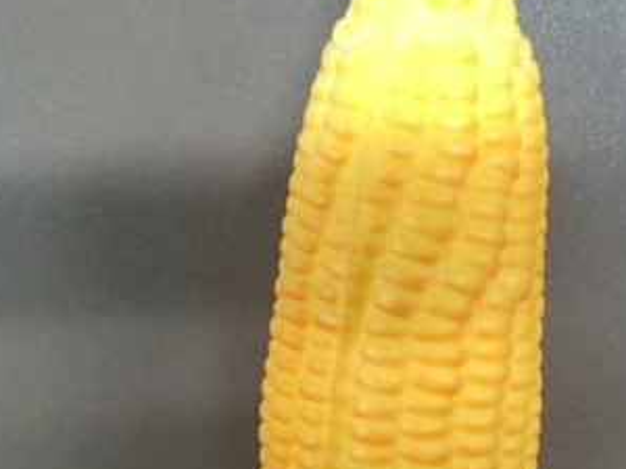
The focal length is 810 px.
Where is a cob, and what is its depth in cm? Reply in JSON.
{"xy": [401, 324], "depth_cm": 12.4}
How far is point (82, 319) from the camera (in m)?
0.160
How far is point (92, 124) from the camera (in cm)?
15.1
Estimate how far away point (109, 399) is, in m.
0.163
